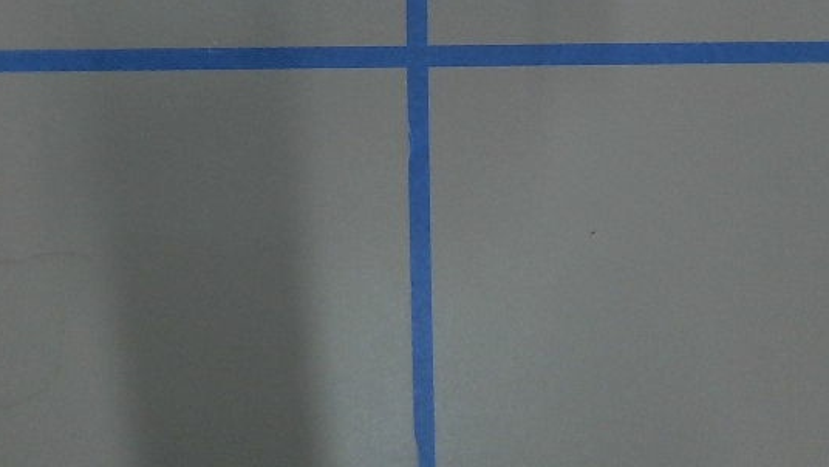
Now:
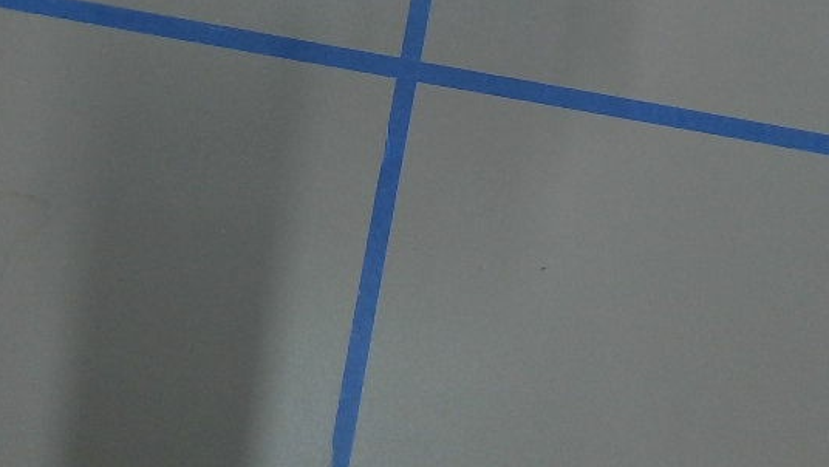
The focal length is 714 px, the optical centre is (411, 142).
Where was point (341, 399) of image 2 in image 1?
[414, 396]
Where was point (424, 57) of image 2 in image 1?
[431, 41]
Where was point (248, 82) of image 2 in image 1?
[258, 101]
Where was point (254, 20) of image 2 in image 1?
[251, 37]
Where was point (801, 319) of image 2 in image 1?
out of view
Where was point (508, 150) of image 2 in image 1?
[534, 118]
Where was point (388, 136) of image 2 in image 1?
[411, 128]
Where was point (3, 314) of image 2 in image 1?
[69, 375]
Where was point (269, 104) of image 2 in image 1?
[284, 119]
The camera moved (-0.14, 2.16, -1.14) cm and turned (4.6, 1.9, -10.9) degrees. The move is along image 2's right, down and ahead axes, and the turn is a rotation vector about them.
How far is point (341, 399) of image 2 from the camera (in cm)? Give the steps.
Match in image 1: (414, 396)
Lens distortion: small
With the camera's turn undone = (414, 396) rotated by (-4.6, -1.9, 10.9) degrees = (335, 456)
Parallax in y = 456 - 399 = 57 px
Pixels from centre = 456 - 142 = 314 px
Depth = (focal length × move down - pixels from centre × move ahead) / parallax = (714 × 2.16 - 314 × (-1.14)) / 57 = (1542.24 - (-357.96)) / 57 = 1900.2 / 57 = 33.3 cm
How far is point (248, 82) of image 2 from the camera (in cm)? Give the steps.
Match in image 1: (258, 101)
Lens distortion: small
With the camera's turn undone = (258, 101) rotated by (-4.6, -1.9, 10.9) degrees = (239, 127)
Parallax in y = 127 - 82 = 45 px
Pixels from centre = 127 - 142 = -15 px
Depth = (focal length × move down - pixels from centre × move ahead) / parallax = (714 × 2.16 - (-15) × (-1.14)) / 45 = (1542.24 - 17.1) / 45 = 1525.14 / 45 = 33.9 cm
